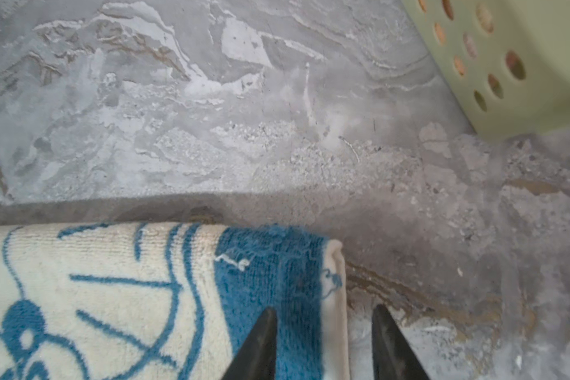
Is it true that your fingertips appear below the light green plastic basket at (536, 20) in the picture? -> Yes.
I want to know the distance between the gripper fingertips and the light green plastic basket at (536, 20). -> Roughly 9 centimeters.
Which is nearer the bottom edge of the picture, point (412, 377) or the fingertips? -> Point (412, 377).
